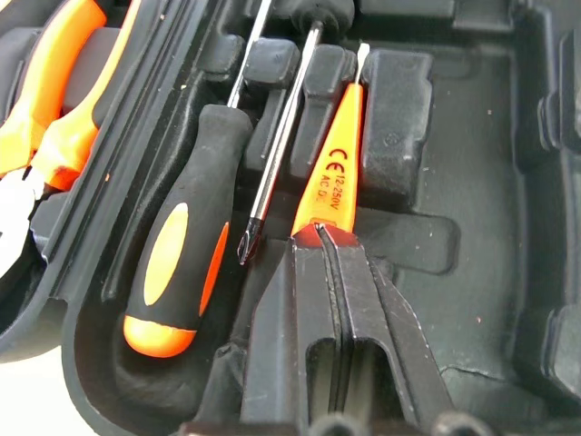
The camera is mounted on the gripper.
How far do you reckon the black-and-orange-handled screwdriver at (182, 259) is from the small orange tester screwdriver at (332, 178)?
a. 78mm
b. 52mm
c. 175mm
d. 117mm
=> b. 52mm
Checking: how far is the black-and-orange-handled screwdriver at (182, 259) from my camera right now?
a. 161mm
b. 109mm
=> b. 109mm
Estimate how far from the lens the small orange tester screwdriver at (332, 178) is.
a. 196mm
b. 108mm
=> b. 108mm
